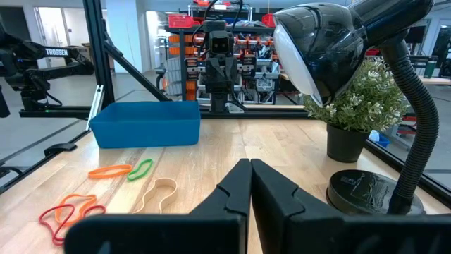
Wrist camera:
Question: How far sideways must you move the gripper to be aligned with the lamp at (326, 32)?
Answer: Right 9.7 cm.

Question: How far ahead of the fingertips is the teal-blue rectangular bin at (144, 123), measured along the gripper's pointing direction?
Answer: 38.6 cm.

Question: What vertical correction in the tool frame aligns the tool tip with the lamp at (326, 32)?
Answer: Up 6.6 cm.

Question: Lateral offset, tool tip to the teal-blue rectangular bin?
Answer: Left 19.6 cm.

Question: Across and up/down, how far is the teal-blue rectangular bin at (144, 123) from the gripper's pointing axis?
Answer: Left 19.6 cm / down 11.5 cm.

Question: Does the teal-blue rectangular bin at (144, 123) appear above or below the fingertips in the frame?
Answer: Above.

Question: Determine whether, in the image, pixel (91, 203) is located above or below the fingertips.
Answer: Below.

